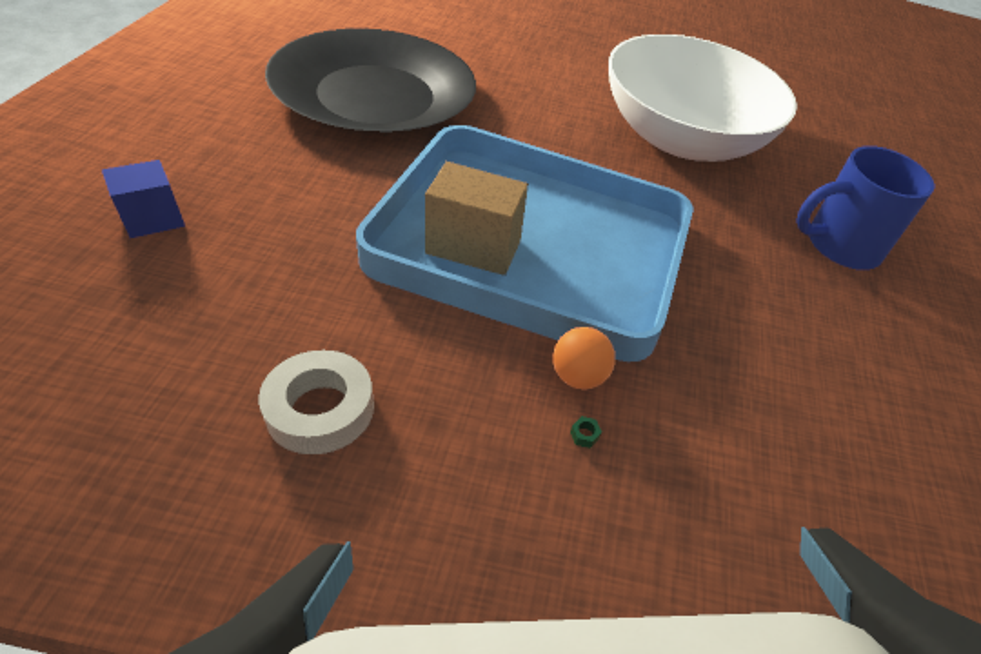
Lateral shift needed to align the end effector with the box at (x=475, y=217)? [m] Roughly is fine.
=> left 0.07m
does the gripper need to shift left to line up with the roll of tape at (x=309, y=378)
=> yep
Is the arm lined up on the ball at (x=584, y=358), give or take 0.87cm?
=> nope
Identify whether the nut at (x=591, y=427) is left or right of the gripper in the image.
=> right
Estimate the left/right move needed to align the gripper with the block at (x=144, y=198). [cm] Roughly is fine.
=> left 28cm
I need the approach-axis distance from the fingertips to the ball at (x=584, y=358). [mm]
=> 241mm
